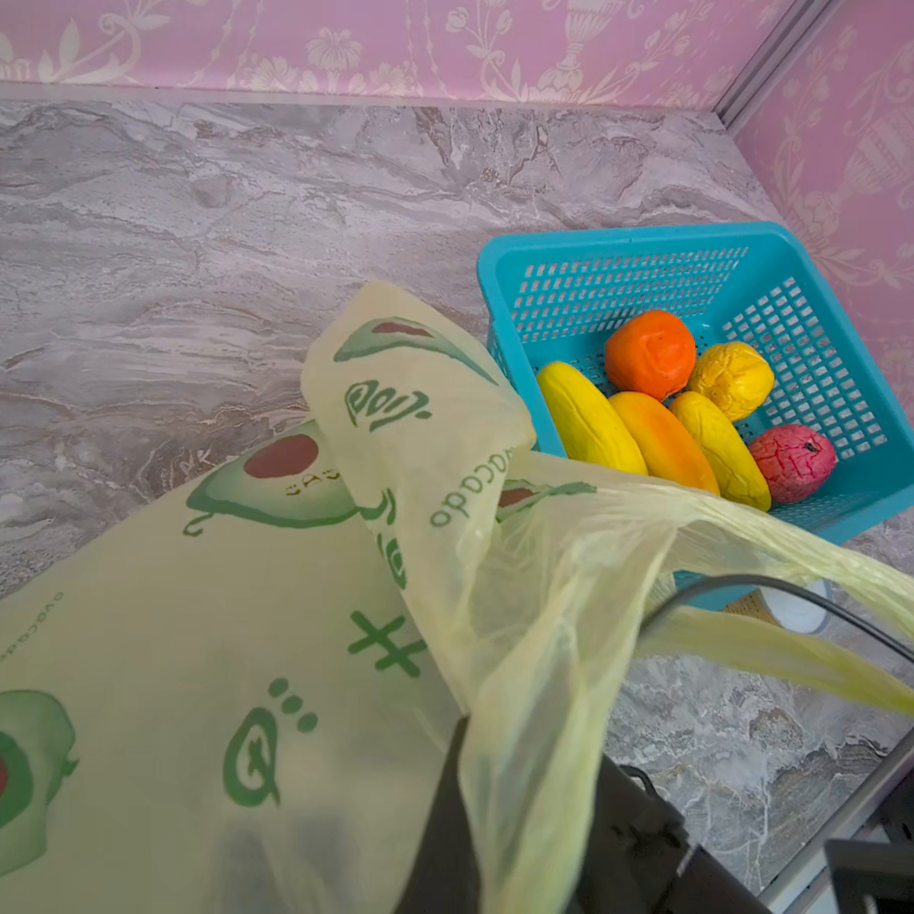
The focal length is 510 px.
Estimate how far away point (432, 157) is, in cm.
51.4
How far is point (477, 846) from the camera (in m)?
0.066
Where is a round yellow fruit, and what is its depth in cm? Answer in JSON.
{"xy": [733, 378], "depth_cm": 45.5}
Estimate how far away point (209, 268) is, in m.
0.390
